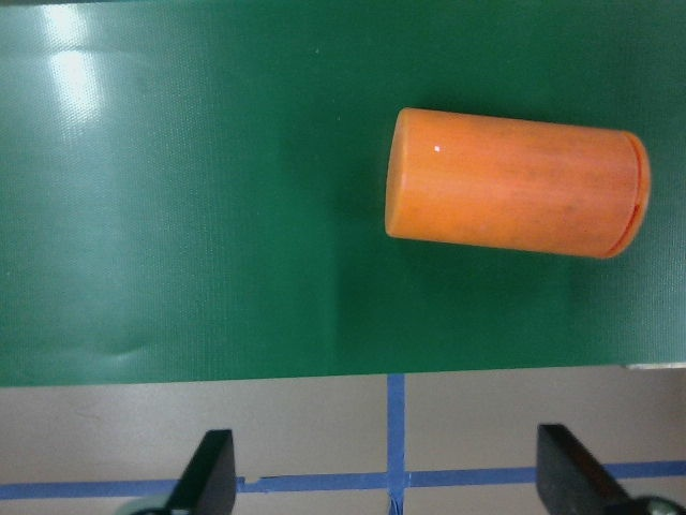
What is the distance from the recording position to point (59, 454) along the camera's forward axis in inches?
11.27

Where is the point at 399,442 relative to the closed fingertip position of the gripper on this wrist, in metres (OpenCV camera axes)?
(0.020, 0.049, 0.129)

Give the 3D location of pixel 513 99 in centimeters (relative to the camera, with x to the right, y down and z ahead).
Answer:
(6.6, -6.2, 19.5)

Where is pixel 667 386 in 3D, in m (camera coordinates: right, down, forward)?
(0.187, 0.075, 0.288)

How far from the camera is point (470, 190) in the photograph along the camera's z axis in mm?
167

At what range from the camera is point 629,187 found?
167 millimetres

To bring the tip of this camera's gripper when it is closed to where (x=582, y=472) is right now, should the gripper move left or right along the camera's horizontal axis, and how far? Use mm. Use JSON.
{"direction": "right", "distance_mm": 44}

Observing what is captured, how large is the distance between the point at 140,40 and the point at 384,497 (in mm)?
267

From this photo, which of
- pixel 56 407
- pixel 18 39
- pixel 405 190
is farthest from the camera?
pixel 56 407

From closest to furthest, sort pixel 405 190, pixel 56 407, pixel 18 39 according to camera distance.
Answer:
1. pixel 405 190
2. pixel 18 39
3. pixel 56 407

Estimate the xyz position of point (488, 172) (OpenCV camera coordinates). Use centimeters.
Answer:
(4.8, -2.8, 16.6)

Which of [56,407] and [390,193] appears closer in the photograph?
[390,193]

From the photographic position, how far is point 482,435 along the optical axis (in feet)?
0.950

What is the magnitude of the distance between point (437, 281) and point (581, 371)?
13.8 cm

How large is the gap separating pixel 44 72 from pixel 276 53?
9.0 cm

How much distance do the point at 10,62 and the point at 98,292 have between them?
0.310 ft

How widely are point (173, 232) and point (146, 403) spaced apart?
13.2 cm

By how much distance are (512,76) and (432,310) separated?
0.098 metres

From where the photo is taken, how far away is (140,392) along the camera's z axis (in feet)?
0.925

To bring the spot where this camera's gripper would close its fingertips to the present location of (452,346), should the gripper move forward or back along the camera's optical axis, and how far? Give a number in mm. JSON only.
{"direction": "forward", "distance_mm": 48}

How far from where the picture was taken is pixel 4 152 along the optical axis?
0.642 feet

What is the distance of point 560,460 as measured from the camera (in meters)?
0.129

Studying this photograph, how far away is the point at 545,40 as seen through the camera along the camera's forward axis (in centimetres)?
19.2

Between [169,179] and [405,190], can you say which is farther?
[169,179]

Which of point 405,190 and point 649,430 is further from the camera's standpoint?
point 649,430

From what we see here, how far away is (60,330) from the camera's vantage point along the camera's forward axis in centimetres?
20.4

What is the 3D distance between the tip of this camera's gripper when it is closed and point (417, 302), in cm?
6.3
